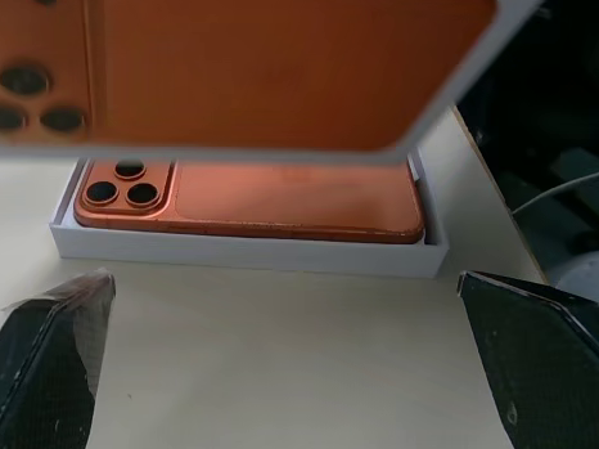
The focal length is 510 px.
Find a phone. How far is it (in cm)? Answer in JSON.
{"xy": [298, 201], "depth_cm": 23.7}
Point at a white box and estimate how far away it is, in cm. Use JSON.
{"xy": [79, 242], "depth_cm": 23.3}
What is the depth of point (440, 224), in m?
0.233
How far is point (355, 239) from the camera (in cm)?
22.8
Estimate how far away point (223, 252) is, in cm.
23.0
